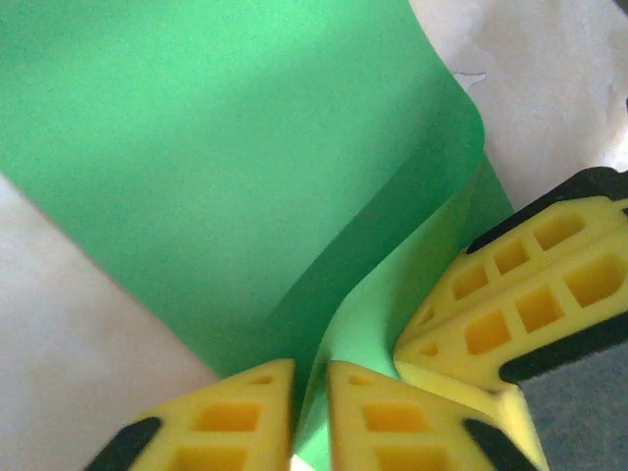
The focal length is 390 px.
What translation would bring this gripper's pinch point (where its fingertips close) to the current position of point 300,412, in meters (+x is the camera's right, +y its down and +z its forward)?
(-0.002, 0.008, -0.001)

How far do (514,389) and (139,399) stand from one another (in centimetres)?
7.4

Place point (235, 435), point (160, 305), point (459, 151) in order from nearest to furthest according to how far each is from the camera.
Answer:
point (235, 435)
point (160, 305)
point (459, 151)

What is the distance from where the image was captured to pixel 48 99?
6.9cm

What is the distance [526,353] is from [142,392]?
77 millimetres

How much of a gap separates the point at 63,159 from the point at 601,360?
0.10 metres

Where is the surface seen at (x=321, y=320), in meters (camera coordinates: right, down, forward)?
(0.003, 0.020, 0.097)

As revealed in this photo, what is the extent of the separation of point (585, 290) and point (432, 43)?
7.3 cm

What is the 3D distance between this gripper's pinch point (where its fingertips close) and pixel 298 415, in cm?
0.9

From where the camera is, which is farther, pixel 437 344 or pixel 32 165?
pixel 437 344

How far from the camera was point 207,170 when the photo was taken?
0.08m

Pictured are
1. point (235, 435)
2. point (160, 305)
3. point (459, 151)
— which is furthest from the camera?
point (459, 151)

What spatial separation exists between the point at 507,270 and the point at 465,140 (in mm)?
40

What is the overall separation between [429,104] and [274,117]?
0.05 m

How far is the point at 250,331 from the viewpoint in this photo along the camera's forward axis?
0.293 feet

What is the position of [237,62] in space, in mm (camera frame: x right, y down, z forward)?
(-15, -38, 83)

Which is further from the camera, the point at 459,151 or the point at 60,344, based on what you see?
the point at 459,151

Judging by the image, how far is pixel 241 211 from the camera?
8.7cm

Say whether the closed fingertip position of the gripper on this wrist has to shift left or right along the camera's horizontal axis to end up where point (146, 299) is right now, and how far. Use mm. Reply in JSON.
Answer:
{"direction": "left", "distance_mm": 34}

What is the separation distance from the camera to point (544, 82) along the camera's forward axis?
125 millimetres

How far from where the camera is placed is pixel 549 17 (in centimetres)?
12.3

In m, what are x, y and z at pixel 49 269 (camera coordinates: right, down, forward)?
(-0.049, 0.006, 0.072)

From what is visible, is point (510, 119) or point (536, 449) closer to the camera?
point (536, 449)

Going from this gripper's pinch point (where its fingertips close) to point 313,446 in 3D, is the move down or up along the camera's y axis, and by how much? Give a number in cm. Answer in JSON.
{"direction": "down", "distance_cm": 1.8}

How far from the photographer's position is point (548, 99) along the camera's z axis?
127mm

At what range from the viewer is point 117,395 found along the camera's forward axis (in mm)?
79

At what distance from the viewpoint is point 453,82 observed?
10.9 centimetres
